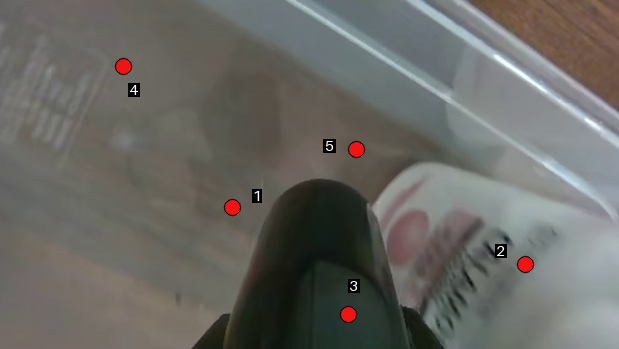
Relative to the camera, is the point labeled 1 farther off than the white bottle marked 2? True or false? True.
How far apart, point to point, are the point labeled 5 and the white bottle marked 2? 0.093 m.
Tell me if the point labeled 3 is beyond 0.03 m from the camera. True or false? True.
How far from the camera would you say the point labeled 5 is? 0.174 m.
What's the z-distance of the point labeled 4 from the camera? 0.154 m.
